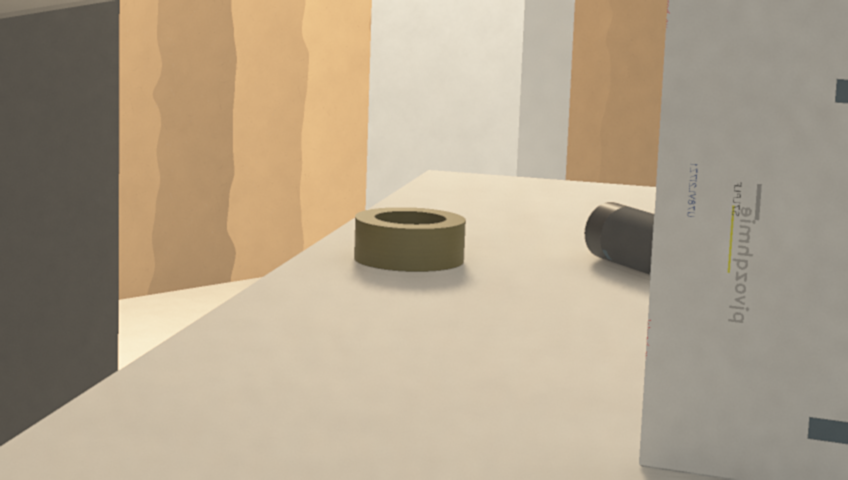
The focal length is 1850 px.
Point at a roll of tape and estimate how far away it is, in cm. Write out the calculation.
Position in the image: (409, 239)
Edge pixels: (354, 239), (464, 239)
Size in the image = 464 − 354 = 110 px
Actual size ≈ 4.8 cm
Depth = focal length × actual size / size in the image = 1850 × 4.8 / 110 = 80.7 cm
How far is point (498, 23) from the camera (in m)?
2.52
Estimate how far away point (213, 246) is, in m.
3.85
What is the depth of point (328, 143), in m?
4.02
